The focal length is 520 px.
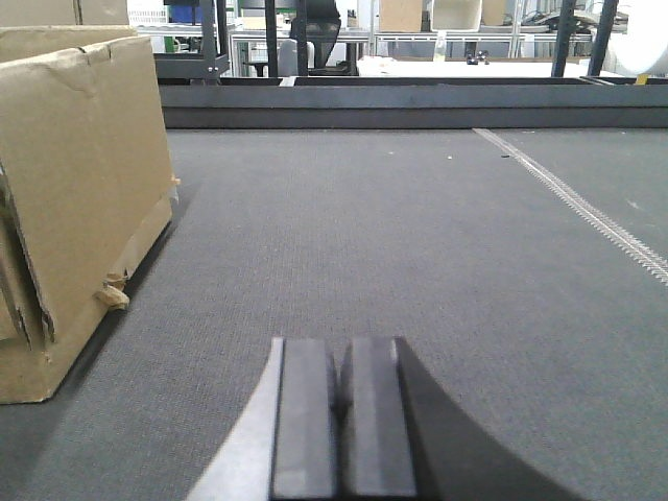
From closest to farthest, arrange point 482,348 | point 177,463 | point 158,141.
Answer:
point 177,463 → point 482,348 → point 158,141

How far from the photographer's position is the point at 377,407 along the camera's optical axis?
0.09 m

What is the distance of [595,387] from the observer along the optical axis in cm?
32.6

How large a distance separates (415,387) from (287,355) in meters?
0.03

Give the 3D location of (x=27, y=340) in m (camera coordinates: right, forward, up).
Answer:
(-0.170, 0.289, -0.060)

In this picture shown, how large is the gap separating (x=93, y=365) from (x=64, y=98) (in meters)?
0.17

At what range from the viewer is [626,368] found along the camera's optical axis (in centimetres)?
34.3

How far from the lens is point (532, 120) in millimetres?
966

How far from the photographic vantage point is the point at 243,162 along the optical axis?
757 millimetres

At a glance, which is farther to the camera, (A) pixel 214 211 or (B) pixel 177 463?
(A) pixel 214 211

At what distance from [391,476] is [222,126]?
0.92 metres

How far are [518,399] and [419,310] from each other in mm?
107

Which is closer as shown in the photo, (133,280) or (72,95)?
(72,95)

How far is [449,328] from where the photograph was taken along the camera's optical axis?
1.255 ft

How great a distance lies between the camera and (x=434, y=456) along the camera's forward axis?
0.237 ft

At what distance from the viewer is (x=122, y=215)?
413 mm

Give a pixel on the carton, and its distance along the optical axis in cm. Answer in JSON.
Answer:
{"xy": [77, 199], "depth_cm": 33.3}

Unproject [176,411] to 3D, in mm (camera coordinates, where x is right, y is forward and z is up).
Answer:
(-92, 304, -105)
